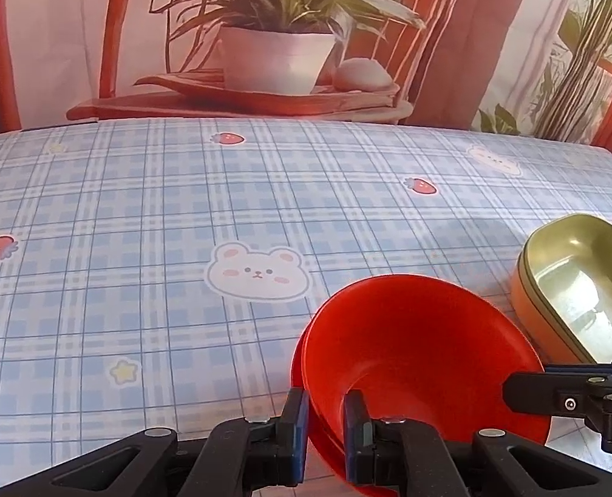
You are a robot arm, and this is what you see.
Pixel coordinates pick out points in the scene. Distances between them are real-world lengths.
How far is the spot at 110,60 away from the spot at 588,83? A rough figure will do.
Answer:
~0.76 m.
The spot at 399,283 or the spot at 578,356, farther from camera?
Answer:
The spot at 578,356.
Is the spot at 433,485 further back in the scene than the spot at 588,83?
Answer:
No.
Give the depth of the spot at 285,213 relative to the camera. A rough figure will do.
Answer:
~0.36 m.
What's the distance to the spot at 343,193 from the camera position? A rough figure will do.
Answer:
~0.39 m.
